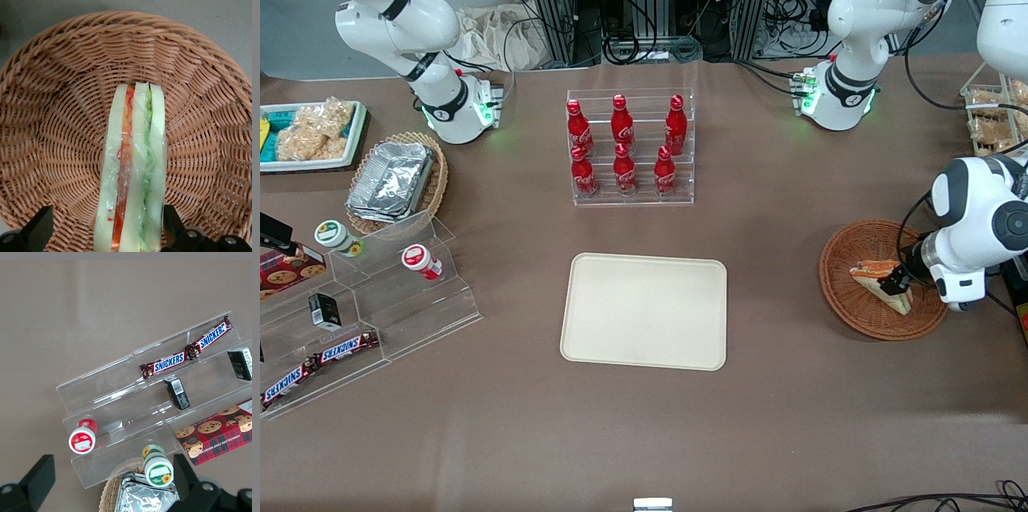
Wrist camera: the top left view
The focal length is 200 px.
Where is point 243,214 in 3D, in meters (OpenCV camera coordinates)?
(0.116, 0.088, 0.193)

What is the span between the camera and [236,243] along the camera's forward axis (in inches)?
3.61

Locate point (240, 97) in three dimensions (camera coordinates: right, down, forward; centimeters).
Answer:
(9.6, -2.4, 16.5)

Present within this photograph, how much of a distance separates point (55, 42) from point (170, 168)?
0.171 metres

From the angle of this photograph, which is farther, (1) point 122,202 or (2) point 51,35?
(2) point 51,35

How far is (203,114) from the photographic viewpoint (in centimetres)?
21.2

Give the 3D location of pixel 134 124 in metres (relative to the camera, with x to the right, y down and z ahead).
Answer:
(0.007, -0.001, 0.173)

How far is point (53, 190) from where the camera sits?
0.871 feet

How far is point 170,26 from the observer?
16.4 centimetres

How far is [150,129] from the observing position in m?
0.172

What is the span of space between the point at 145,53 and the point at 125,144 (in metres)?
0.092

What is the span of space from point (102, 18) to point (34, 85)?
0.097 metres

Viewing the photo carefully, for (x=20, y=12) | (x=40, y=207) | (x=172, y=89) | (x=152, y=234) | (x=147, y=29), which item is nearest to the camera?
(x=152, y=234)

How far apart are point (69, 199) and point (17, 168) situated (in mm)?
71

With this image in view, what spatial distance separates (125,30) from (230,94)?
10.5 centimetres

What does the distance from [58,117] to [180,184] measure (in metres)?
0.160

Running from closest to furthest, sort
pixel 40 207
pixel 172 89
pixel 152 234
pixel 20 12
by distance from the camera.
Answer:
pixel 152 234, pixel 172 89, pixel 20 12, pixel 40 207

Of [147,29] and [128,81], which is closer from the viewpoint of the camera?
[147,29]

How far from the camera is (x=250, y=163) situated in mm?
186

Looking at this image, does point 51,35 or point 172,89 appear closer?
point 51,35

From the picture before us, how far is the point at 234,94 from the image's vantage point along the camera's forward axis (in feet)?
0.558

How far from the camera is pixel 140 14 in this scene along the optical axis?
0.165 m

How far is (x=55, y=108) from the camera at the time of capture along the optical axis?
237mm
